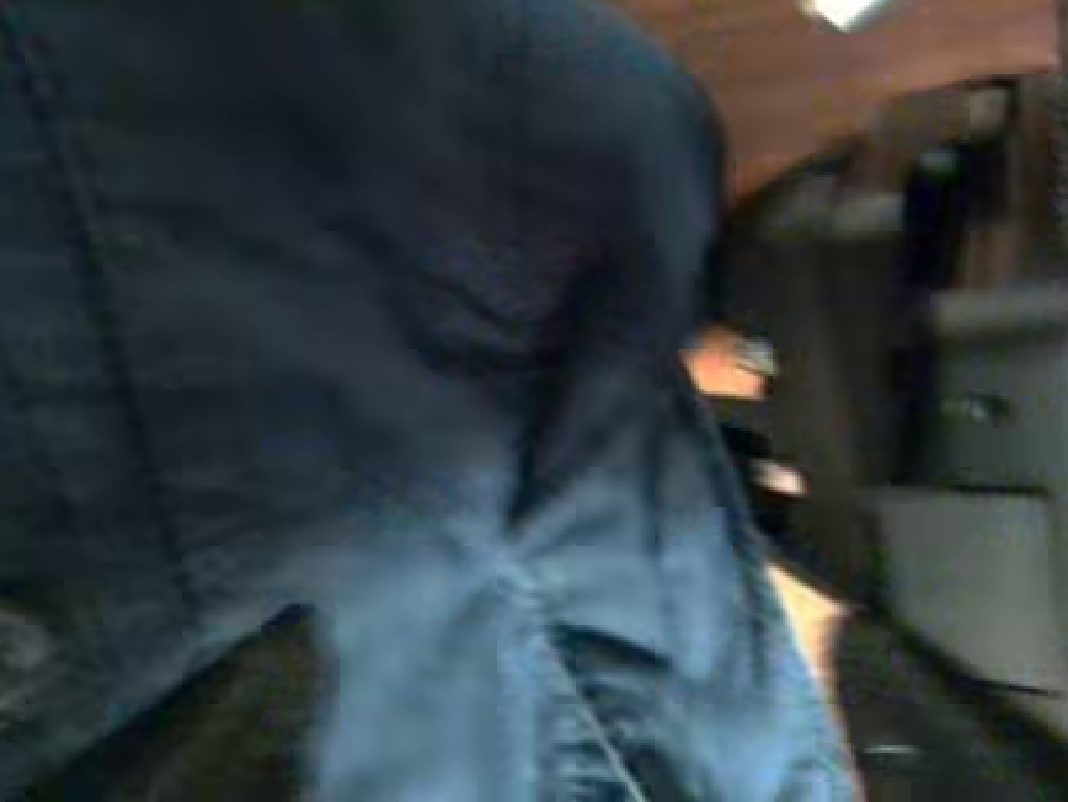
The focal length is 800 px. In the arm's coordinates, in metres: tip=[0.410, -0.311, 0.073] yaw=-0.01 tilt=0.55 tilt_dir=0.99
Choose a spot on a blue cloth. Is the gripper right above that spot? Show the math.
Blue cloth: at (257, 183)
Going straight down, the gripper lands at: (477, 535)
Error right in the image ≈ -0.040 m
Error up in the image ≈ 0.064 m
Image right, in the arm's axes = (cos(yaw), sin(yaw)) = (cos(-0.01), sin(-0.01)) = (1.000, -0.010)
Image up, in the arm's axes = (-sin(yaw), cos(yaw)) = (0.010, 1.000)
Move = error right × image right + error up × image up = -0.040 × (1.000, -0.010) + 0.064 × (0.010, 1.000) = (-0.039, 0.064) m
New position = tip + move = (0.410, -0.311) + (-0.039, 0.064) = (0.371, -0.247) m
Length of the move = √((-0.039)² + 0.064²) = 0.075 m
Lined up (within 0.02 m)? 0.075 ≥ 0.02, so no
